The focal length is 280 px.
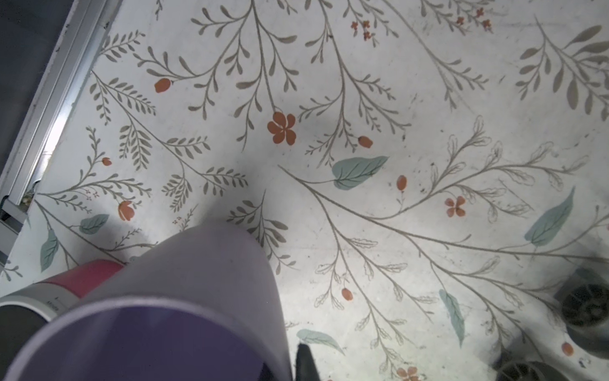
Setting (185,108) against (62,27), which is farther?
(62,27)

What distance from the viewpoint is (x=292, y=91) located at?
0.555ft

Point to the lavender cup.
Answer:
(190, 297)

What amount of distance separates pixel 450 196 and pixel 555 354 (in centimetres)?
10.7

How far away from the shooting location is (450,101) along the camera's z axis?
16.5cm

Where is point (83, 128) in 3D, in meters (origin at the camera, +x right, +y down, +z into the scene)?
(-0.147, -0.038, 0.178)

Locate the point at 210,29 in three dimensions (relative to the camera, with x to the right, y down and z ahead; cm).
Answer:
(-5.7, -9.0, 16.9)

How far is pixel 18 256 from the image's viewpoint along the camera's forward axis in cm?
18.6

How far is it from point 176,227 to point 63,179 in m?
0.09

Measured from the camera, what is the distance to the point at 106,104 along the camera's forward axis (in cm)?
17.6

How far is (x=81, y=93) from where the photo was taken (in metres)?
0.18

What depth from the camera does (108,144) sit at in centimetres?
17.8

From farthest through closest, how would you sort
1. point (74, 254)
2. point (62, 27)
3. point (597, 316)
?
point (62, 27) > point (74, 254) > point (597, 316)

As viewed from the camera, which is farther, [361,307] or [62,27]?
[62,27]

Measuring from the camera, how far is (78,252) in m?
0.18

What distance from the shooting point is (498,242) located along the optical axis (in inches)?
6.61

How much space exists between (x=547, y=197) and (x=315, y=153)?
0.430ft

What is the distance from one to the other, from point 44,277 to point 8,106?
13.2cm
